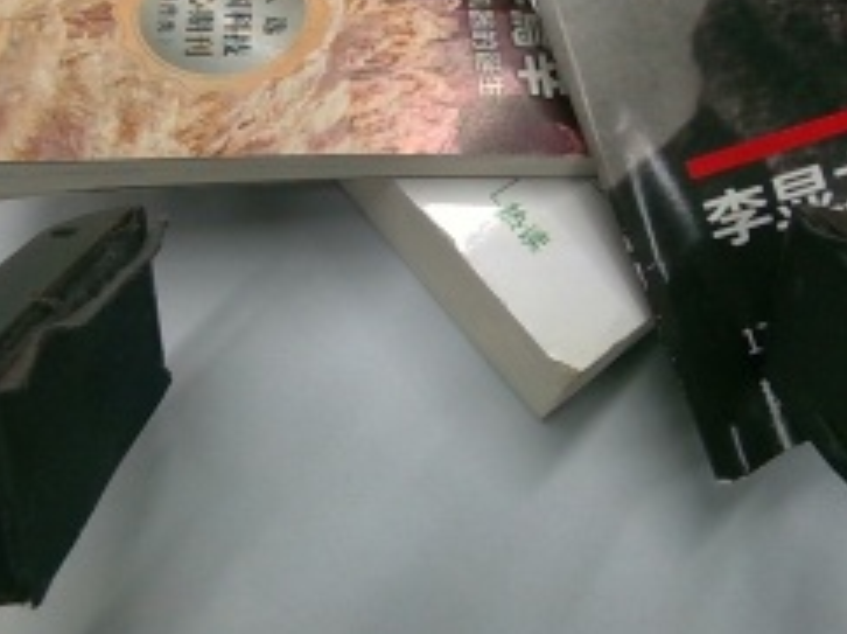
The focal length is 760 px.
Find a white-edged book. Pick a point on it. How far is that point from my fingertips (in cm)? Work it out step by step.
Where the fingertips would meet: at (479, 308), depth ~ 11.4 cm
White-edged book: at (516, 288), depth ~ 10.0 cm
Ahead = object depth - fingertip depth = 10.0 - 11.4 = -1.4 cm
Right of the fingertips ~ 0.4 cm
Down from the fingertips ~ -0.3 cm
Straight-line distance = sqrt(ahead**2 + right**2 + down**2) = sqrt((-1.4)**2 + 0.4**2 + (-0.3)**2) = 1.5 cm
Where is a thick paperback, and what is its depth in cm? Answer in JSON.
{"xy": [253, 5], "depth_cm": 11.1}
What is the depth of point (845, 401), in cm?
8.1
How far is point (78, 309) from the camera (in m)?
0.076
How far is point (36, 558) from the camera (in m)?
0.068
